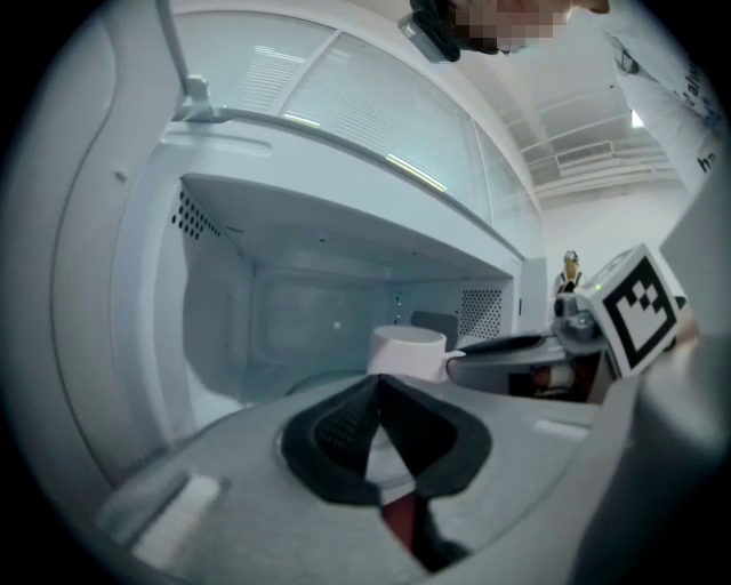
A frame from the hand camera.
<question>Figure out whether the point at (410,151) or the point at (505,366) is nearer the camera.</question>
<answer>point at (505,366)</answer>
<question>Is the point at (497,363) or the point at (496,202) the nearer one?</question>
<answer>point at (497,363)</answer>
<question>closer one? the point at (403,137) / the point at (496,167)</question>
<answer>point at (403,137)</answer>
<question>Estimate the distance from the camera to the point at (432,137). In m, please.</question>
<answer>0.659</answer>
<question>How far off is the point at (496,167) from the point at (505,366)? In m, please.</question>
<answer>1.842</answer>
